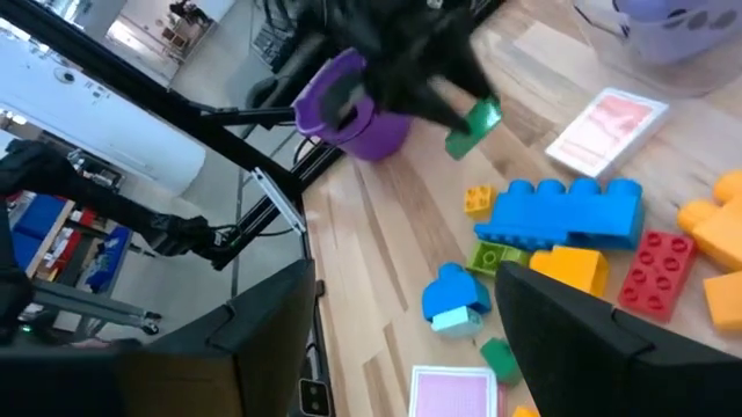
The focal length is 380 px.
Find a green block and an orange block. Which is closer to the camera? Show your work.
Green block: pixel (482, 117), depth ≈ 30.0 cm
Orange block: pixel (722, 287), depth ≈ 25.5 cm
Comparison: 25.5 < 30.0
Closer: orange block
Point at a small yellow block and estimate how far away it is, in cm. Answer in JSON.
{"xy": [480, 195], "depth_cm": 43.7}
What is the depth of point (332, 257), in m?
0.604
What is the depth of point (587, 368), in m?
0.068
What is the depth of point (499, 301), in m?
0.105
